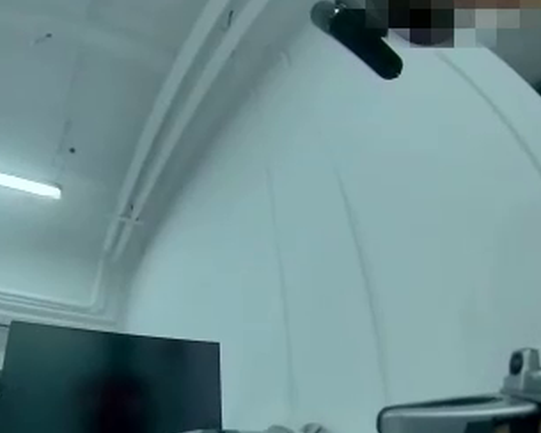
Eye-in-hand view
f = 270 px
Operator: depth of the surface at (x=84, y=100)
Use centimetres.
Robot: Approximately 212.7 centimetres.
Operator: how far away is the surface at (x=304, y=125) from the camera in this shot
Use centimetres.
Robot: 120.1 centimetres from the camera.
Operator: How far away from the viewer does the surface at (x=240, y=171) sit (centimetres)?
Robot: It's roughly 153.5 centimetres from the lens.
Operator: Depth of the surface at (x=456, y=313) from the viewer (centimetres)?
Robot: Maybe 50.6 centimetres.
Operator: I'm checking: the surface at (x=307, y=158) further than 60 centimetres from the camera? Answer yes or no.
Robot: yes
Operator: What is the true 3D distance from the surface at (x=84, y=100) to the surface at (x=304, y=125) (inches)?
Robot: Around 84.6 inches, point to point.
